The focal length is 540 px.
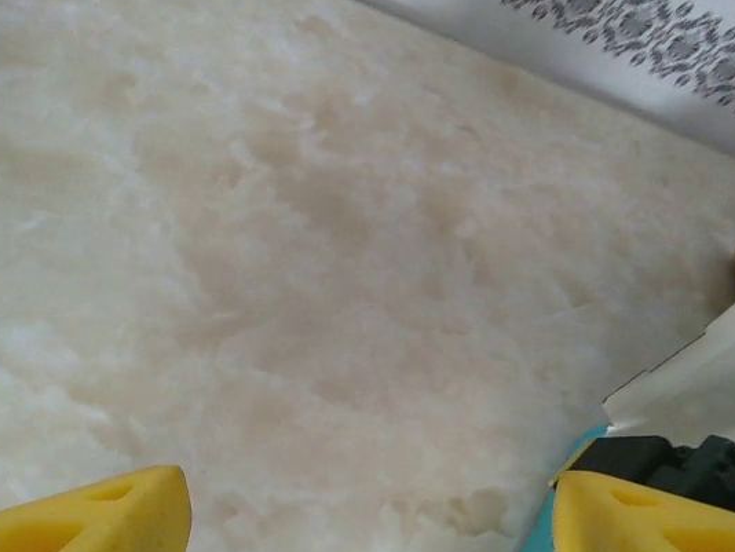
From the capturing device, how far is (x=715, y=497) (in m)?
0.201

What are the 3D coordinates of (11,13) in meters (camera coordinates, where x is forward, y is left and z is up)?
(0.365, 0.237, 0.175)

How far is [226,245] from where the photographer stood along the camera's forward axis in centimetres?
33.9

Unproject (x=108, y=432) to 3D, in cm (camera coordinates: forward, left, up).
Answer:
(26.6, 13.0, -7.9)

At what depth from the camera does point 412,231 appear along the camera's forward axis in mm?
399

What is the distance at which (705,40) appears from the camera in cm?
53.6

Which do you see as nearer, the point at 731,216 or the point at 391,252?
the point at 391,252

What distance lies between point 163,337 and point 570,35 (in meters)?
0.484

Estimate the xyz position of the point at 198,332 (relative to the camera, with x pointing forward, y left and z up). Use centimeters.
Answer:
(30.7, 9.6, -3.2)

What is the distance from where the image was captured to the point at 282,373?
31.3 cm

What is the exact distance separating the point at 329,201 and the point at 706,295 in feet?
1.173

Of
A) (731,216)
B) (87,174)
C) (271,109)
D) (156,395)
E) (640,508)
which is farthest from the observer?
(731,216)

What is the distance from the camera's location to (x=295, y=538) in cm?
27.3

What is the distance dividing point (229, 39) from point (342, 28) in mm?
106

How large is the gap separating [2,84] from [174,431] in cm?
24.3

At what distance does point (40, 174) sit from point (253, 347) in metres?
0.162

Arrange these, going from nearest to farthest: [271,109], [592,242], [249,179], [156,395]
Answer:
[156,395] < [249,179] < [271,109] < [592,242]

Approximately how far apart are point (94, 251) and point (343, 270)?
15.0 cm

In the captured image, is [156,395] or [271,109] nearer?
[156,395]

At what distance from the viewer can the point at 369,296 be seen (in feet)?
1.178

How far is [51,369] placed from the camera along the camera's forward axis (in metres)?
0.271

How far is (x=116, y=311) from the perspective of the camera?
297 millimetres
